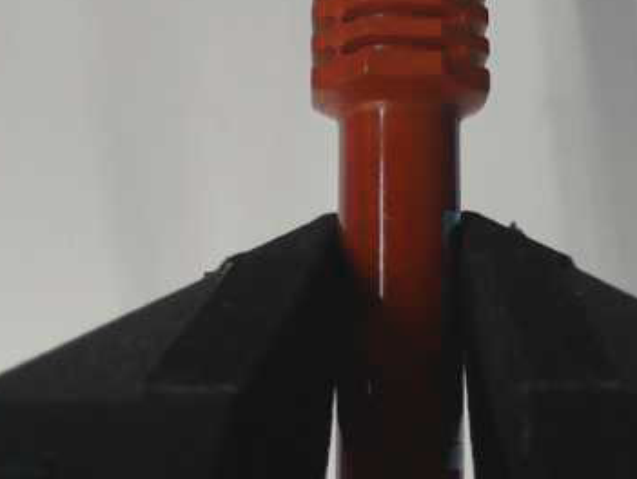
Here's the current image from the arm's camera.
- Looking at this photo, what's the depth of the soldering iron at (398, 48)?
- 14.8cm.
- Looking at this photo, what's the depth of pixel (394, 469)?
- 14.6cm.
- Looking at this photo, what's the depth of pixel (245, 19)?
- 23.2cm.
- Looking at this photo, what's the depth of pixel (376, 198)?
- 14.9cm.
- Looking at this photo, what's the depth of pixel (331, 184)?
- 23.6cm.
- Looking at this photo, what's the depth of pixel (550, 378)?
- 8.4cm.
